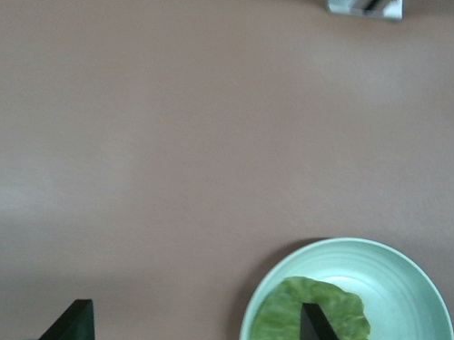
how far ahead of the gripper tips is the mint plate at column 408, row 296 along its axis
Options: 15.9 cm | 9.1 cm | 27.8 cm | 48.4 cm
15.9 cm
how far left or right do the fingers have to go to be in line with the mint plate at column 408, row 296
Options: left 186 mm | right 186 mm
right 186 mm
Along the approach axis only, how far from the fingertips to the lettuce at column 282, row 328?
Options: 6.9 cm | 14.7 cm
14.7 cm
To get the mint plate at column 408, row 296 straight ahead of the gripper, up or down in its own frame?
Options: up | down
down
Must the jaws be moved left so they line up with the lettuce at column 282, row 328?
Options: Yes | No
No
